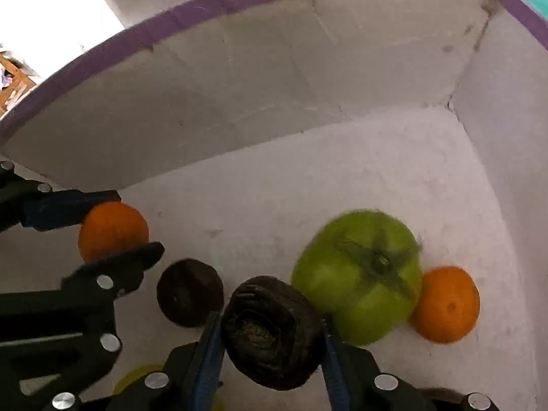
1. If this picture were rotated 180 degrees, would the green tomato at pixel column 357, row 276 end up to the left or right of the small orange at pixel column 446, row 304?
right
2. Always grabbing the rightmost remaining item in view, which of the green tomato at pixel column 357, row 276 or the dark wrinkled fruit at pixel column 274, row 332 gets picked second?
the dark wrinkled fruit
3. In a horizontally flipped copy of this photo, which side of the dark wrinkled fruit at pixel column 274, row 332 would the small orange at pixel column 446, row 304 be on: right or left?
left
